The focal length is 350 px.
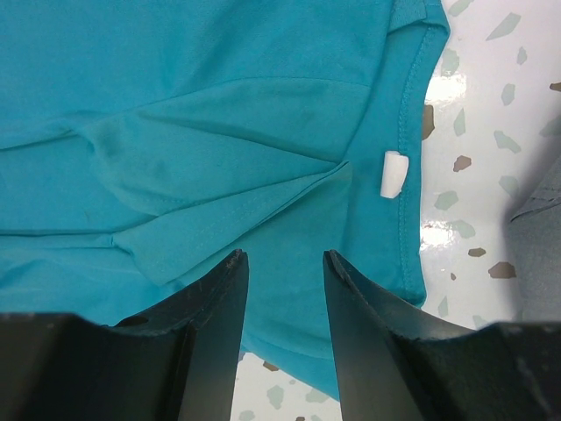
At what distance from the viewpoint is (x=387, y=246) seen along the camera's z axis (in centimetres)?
22.0

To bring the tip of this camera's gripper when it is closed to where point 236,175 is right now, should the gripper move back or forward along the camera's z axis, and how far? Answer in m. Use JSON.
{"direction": "forward", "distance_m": 0.059}

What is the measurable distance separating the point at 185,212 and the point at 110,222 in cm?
6.4

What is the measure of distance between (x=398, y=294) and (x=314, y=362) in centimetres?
7.6

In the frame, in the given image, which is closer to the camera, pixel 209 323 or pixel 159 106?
pixel 209 323

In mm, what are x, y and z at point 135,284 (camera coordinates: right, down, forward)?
(-111, 50, 250)

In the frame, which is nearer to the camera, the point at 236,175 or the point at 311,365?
the point at 236,175

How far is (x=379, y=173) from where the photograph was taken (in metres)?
0.210

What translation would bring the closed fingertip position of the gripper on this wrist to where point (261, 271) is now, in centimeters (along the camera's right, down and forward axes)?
(-1.5, 1.8, 7.6)

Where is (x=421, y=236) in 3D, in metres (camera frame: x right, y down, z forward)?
(0.085, 0.013, 0.218)

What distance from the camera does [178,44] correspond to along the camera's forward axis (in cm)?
20.2

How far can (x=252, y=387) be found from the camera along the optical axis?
0.265 metres

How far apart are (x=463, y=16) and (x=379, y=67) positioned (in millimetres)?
50

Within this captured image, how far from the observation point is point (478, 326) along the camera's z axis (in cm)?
22.9

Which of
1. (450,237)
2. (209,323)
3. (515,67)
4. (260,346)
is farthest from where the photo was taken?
(260,346)

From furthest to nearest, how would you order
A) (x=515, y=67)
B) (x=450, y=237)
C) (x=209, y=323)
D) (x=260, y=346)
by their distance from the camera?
(x=260, y=346) → (x=450, y=237) → (x=515, y=67) → (x=209, y=323)

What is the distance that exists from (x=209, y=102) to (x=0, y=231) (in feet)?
0.628

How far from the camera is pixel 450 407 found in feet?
0.140

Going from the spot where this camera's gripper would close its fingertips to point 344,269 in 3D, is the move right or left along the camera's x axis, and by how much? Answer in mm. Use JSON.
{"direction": "right", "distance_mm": 20}

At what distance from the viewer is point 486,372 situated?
0.035 meters

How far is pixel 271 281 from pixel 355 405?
0.144 meters

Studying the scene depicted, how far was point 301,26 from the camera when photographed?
194 millimetres

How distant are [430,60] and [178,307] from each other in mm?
186

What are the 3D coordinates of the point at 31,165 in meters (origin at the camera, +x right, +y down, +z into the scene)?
(-0.179, -0.035, 0.237)

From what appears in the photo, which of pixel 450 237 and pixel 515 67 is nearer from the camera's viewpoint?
pixel 515 67

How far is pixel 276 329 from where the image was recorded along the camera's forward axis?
0.761ft

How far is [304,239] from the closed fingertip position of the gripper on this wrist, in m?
0.074
